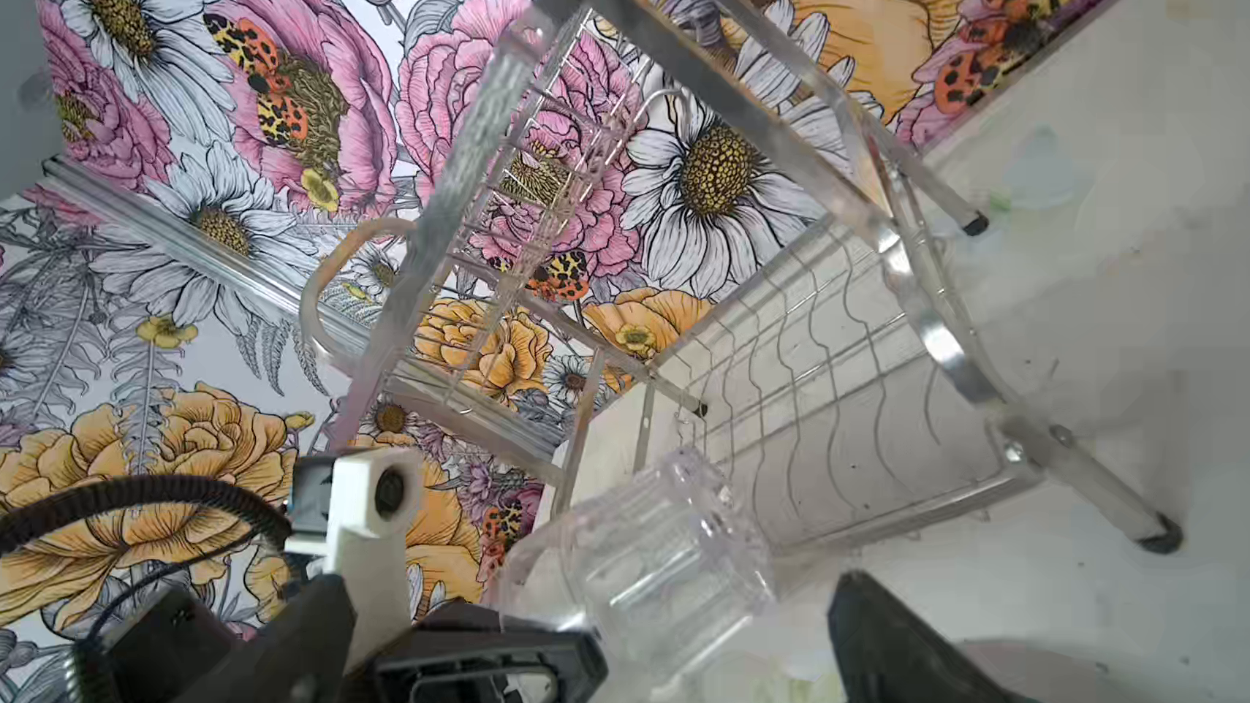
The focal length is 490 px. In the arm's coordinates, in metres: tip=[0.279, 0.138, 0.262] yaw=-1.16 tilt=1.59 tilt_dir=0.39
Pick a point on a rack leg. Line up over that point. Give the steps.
Rack leg: at (1055, 450)
Where the gripper would land: below the picture
Offset right in the picture ≈ 0.074 m
Offset up in the picture ≈ 0.087 m
Picture right, in the arm's axes = (cos(yaw), sin(yaw)) = (cos(-1.16), sin(-1.16)) = (0.399, -0.917)
Picture up, in the arm's axes = (-sin(yaw), cos(yaw)) = (0.917, 0.399)
Move = offset right × picture right + offset up × picture up = 0.074 × (0.399, -0.917) + 0.087 × (0.917, 0.399) = (0.109, -0.033) m
Target = tip + move = (0.279, 0.138) + (0.109, -0.033) = (0.388, 0.105) m
Distance to move = √(0.109² + (-0.033)²) = 0.114 m
Already lined up (within 0.02 m)? 0.114 ≥ 0.02, so no
